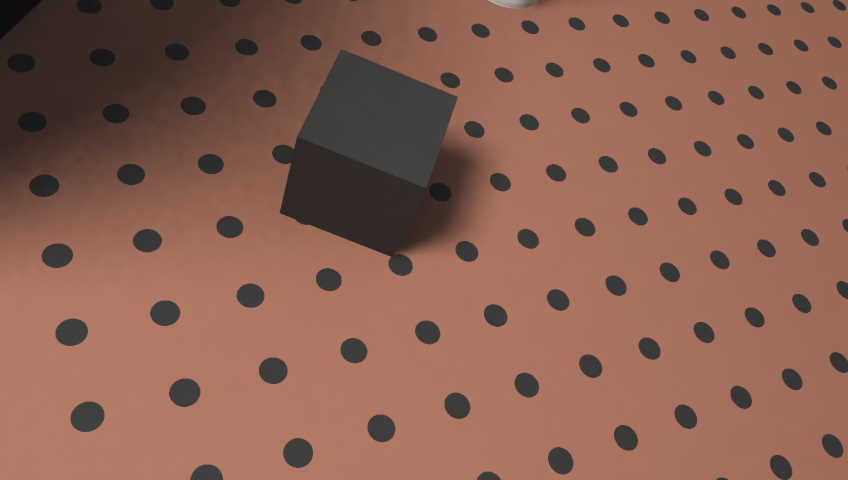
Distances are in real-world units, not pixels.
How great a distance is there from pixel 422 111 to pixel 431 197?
5.4cm

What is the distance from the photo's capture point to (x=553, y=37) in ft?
1.415

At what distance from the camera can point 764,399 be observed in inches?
13.40

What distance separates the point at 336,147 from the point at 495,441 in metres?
0.125

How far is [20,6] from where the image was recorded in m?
0.331

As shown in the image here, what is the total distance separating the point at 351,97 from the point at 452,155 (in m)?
0.080

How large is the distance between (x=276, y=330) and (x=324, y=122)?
0.080 m

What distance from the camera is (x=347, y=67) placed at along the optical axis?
1.004 feet

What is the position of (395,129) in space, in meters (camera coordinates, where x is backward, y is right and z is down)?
(-0.296, -0.011, -0.042)

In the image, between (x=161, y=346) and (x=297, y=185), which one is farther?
(x=297, y=185)

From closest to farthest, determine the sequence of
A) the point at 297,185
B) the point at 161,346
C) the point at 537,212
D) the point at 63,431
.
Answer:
1. the point at 63,431
2. the point at 161,346
3. the point at 297,185
4. the point at 537,212

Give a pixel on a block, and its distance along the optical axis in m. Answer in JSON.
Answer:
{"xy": [366, 153], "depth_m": 0.286}

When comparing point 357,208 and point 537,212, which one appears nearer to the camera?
point 357,208

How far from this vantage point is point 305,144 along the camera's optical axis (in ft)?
0.929

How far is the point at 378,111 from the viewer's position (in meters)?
0.298

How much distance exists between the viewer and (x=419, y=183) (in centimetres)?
28.5

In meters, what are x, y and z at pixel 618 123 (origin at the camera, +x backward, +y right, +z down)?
(-0.409, 0.102, -0.061)

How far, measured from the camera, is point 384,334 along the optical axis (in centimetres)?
30.6
